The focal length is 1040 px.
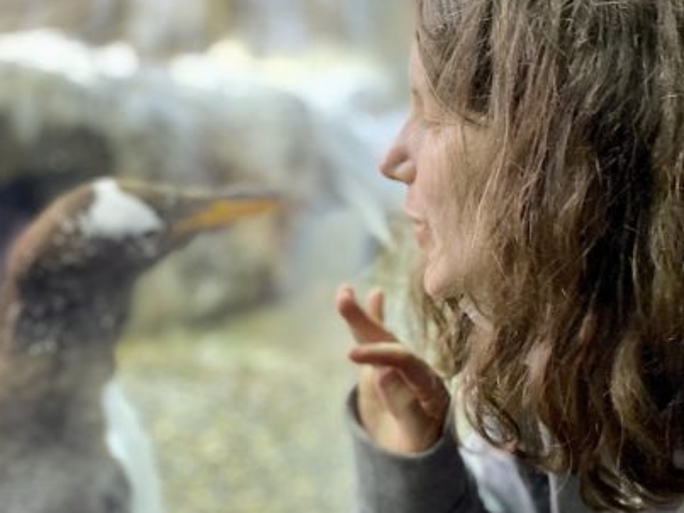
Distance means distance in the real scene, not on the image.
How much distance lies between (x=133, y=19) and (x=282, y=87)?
22.6 inches

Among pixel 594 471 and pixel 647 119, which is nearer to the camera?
pixel 647 119

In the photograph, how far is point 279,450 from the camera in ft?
5.14

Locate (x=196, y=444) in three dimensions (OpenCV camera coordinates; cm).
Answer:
(-21, 27, 151)

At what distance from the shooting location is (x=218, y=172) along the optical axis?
1410mm

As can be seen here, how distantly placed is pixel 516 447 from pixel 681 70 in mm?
273

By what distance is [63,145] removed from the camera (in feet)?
4.63

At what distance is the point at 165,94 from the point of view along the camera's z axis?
1.65 m

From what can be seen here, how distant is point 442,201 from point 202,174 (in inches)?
31.5

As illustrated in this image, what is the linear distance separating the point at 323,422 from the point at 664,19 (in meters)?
1.12

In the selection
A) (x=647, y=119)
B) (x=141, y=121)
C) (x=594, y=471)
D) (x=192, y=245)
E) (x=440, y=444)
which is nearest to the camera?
(x=647, y=119)

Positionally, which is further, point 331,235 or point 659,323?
point 331,235

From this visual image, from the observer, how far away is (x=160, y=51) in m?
1.98

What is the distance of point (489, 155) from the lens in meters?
0.59

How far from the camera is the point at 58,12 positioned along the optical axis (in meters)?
2.16

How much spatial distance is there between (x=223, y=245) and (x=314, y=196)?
0.43ft

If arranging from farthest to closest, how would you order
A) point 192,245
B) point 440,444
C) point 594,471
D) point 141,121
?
1. point 141,121
2. point 192,245
3. point 440,444
4. point 594,471

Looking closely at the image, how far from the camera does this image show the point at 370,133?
1367mm

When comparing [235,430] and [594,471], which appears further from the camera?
[235,430]

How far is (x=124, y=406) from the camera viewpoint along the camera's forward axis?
3.34 ft

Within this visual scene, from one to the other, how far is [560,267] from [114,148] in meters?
0.97

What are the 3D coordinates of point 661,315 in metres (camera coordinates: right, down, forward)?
(0.17, 0.03, 0.57)

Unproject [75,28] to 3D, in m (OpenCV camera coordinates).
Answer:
(-0.54, -0.46, 2.11)
